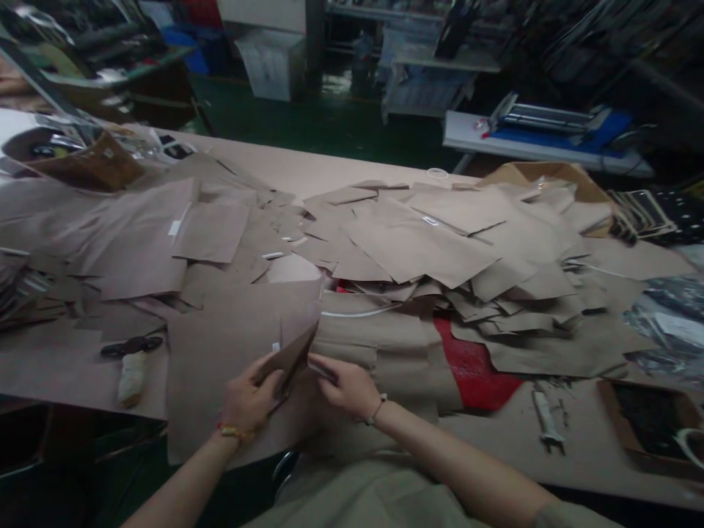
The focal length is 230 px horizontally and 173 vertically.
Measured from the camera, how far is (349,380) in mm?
364

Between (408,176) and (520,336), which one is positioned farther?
(408,176)

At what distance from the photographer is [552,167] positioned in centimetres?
93.6

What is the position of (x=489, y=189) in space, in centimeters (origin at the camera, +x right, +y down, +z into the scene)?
(44.1, -32.0, 77.5)

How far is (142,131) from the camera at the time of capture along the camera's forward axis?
93.1cm

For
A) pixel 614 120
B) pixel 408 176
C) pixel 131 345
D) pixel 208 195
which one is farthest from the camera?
pixel 614 120

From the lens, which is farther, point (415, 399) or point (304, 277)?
point (304, 277)

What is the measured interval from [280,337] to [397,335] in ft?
0.89

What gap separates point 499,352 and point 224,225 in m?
0.81

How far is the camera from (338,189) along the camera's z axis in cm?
88.5

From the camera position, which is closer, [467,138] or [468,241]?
[468,241]

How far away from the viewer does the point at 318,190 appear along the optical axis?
0.86 meters

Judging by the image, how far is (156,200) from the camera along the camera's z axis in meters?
0.65

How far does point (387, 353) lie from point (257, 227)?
55.6 centimetres

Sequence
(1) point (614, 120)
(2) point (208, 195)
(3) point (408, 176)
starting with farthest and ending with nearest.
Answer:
1. (1) point (614, 120)
2. (3) point (408, 176)
3. (2) point (208, 195)

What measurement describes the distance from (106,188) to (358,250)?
2.879ft

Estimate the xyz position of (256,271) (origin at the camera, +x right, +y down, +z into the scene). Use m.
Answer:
(-0.265, 0.026, 0.628)

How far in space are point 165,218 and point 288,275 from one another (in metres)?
0.40

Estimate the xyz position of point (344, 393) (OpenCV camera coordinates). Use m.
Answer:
(-0.012, 0.259, 0.351)

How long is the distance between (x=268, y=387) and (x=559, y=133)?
2168 millimetres

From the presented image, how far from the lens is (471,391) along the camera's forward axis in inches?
20.31

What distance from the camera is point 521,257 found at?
0.59 meters

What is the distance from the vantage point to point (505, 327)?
564 millimetres
